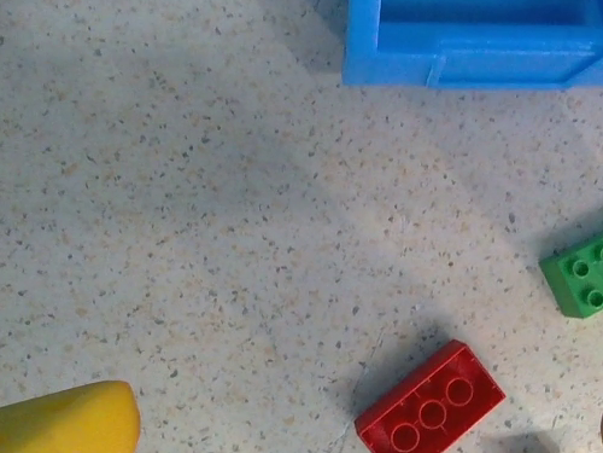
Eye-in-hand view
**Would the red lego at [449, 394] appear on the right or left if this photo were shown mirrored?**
Left

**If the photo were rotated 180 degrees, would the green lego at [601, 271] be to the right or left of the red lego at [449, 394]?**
Left

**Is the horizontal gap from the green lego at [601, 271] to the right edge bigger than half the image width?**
No

